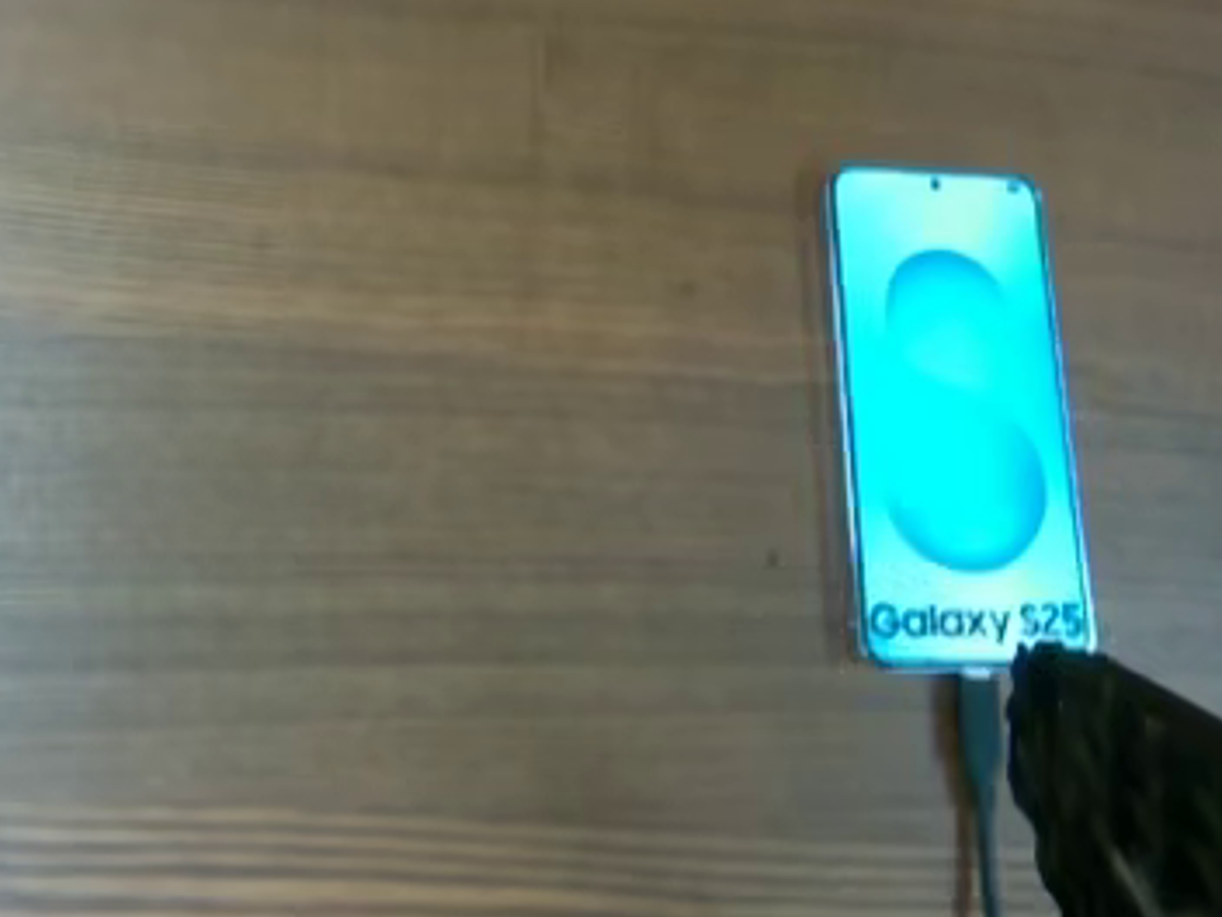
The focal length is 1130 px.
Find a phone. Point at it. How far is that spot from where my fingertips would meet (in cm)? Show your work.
Where the fingertips would meet: pixel (498, 700), depth ≈ 9.5 cm
Phone: pixel (966, 526), depth ≈ 32.0 cm
Ahead = object depth - fingertip depth = 32.0 - 9.5 = 22.5 cm
Right of the fingertips ≈ 13.1 cm
Down from the fingertips ≈ 3.0 cm
Total distance = √(ahead² + right² + down²) = √(22.5² + 13.1² + 3.0²) = 26.2 cm
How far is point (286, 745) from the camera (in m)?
0.283
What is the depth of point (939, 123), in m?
0.363
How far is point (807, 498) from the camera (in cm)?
32.2
